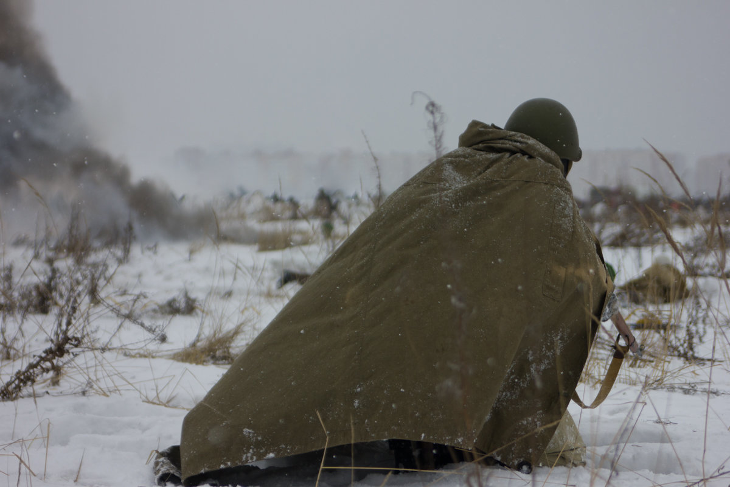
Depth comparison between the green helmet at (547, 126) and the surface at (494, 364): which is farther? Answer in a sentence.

Of the two, the green helmet at (547, 126) and the surface at (494, 364), the farther is the green helmet at (547, 126).

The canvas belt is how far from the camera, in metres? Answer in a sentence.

The photo places the canvas belt at a depth of 1.89 m.

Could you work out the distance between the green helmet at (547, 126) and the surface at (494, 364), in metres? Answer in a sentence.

As the crow flies, the green helmet at (547, 126) to the surface at (494, 364) is 0.94 m.

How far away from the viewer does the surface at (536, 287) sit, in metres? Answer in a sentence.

Relative to the camera, the surface at (536, 287) sits at a depth of 1.73 m.

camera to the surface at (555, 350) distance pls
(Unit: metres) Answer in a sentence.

Measured from the camera, the surface at (555, 350) is 1.81 m away.

